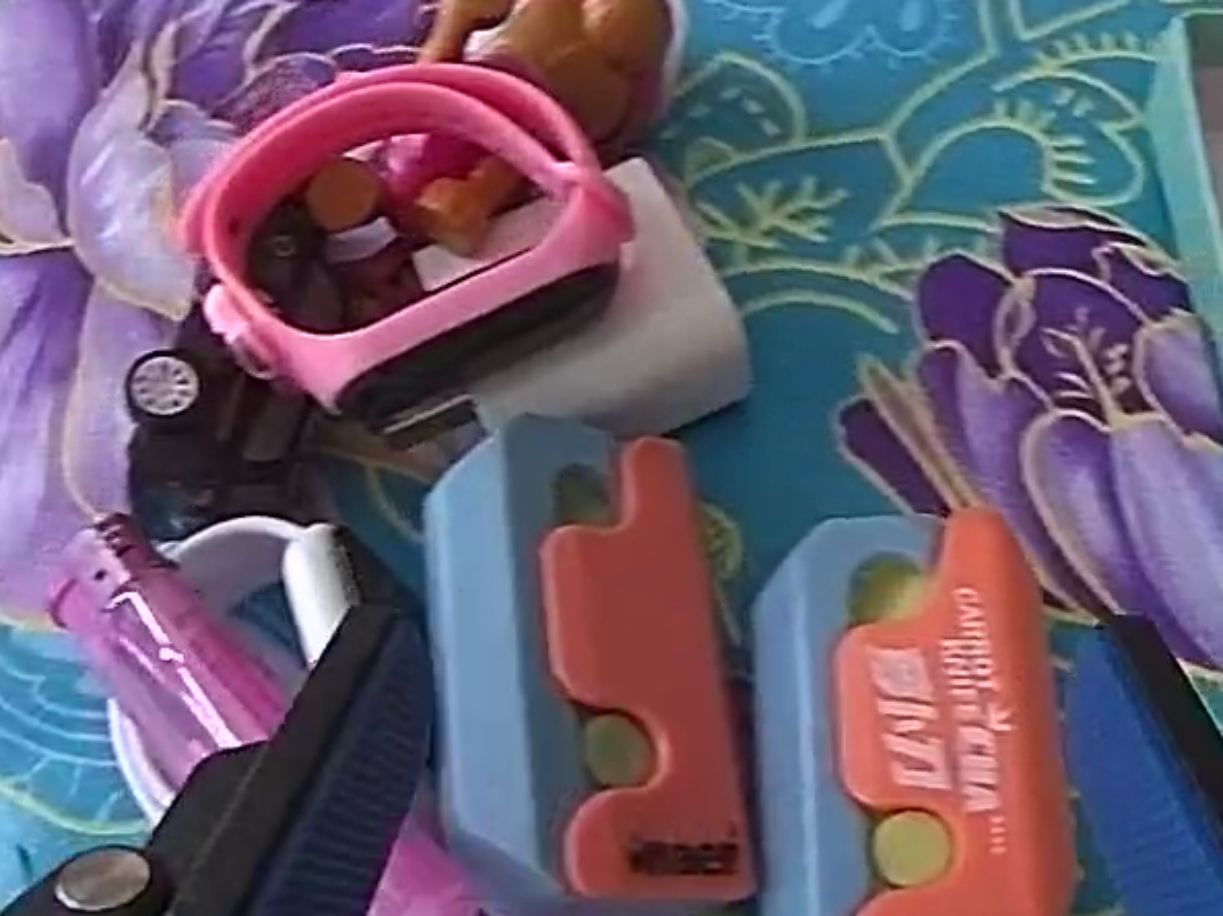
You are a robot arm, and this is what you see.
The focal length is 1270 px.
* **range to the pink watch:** 6.8 inches.
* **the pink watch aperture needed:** 2.4 inches.
